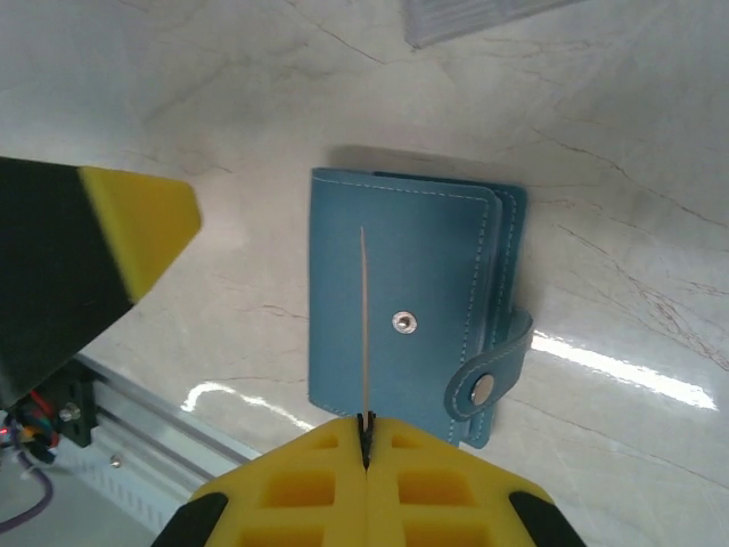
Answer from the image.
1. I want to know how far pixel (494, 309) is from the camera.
It's 15.7cm away.
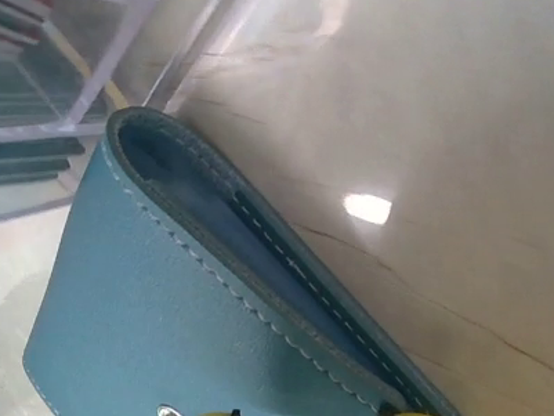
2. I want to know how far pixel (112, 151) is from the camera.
It's 9.4cm away.
